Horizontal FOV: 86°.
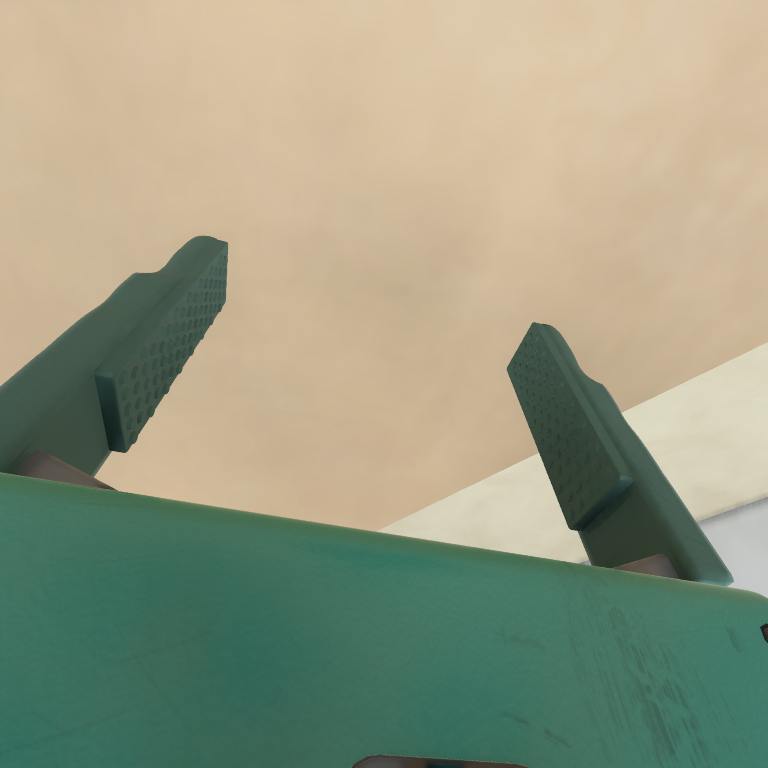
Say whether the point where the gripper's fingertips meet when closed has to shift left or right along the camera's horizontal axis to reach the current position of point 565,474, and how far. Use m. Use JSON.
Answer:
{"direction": "right", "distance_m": 0.049}

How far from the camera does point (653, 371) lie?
0.738 ft

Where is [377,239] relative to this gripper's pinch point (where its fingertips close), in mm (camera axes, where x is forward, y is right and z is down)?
(39, -2, -39)

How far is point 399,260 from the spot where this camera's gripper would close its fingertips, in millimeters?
55

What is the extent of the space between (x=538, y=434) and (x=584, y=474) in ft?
0.09

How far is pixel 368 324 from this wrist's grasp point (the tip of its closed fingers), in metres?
0.07

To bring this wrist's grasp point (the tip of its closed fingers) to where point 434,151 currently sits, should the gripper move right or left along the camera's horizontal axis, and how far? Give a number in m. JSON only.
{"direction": "right", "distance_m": 0.021}

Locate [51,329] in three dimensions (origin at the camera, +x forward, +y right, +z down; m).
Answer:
(0.212, -0.171, -0.028)

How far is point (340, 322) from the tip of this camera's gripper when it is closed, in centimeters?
6.8

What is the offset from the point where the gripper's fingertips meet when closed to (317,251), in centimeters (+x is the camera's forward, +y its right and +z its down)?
(4.2, -2.9, -3.5)

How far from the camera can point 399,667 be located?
0.128ft

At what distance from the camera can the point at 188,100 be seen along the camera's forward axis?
15.2cm

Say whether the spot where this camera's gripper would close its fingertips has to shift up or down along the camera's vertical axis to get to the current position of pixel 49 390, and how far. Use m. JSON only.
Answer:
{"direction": "down", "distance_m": 0.026}

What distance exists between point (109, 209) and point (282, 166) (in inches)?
3.08

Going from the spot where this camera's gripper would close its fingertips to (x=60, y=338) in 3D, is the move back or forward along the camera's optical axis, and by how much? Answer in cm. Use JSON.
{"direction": "back", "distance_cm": 6.7}

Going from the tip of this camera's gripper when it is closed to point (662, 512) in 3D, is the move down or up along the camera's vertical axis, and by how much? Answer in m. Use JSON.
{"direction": "down", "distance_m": 0.051}

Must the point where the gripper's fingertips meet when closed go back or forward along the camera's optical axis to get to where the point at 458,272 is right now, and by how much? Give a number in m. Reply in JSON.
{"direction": "forward", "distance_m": 0.048}

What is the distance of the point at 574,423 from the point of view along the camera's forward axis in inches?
4.39

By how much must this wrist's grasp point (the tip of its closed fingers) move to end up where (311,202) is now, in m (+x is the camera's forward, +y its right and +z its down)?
(0.029, -0.030, -0.051)

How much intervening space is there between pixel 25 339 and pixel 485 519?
1618mm
